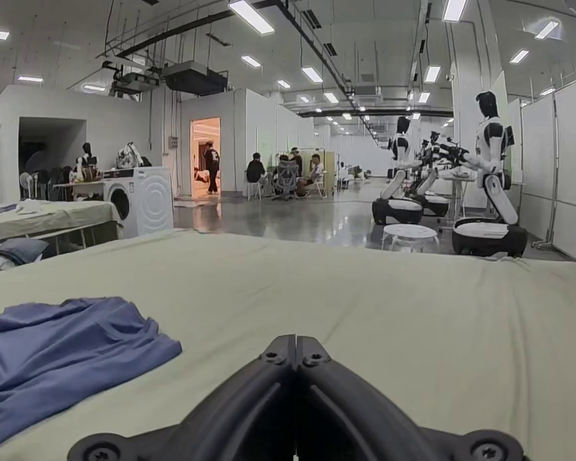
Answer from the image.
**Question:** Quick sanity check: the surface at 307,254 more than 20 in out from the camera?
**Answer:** yes

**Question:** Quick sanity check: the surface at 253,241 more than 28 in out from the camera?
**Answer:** yes

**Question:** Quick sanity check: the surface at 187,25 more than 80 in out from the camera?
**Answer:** yes

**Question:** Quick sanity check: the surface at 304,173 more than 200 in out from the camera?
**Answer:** yes

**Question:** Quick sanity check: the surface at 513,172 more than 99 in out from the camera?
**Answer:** yes

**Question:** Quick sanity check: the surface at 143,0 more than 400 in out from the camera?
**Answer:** no

